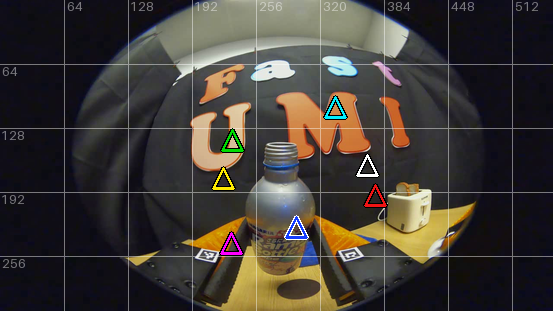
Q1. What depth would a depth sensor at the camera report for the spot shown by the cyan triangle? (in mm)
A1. It's roughly 507 mm from the lens.

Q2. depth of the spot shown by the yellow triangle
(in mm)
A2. Around 460 mm.

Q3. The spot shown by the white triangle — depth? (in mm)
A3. 463 mm or so.

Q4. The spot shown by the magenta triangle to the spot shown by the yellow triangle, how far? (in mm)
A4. It comes to 404 mm.

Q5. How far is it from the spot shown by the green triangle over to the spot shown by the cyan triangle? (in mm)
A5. It comes to 448 mm.

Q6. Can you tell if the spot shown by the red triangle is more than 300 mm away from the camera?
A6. Yes.

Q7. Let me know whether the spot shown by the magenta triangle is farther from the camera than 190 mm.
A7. No.

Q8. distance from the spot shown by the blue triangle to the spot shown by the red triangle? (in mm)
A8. Around 541 mm.

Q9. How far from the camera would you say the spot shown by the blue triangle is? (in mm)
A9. 100 mm.

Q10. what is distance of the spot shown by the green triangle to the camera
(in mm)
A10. Estimated at 494 mm.

